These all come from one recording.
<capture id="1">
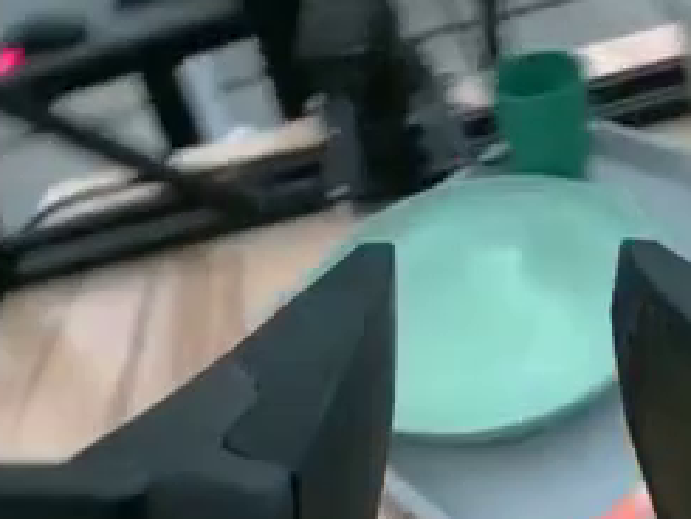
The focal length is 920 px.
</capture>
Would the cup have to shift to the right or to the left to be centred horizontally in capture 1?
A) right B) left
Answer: B
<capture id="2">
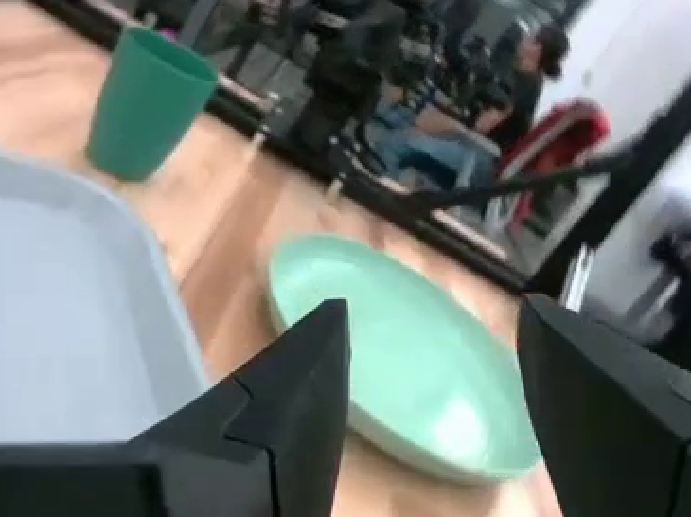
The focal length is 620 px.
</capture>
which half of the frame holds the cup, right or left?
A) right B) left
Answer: B
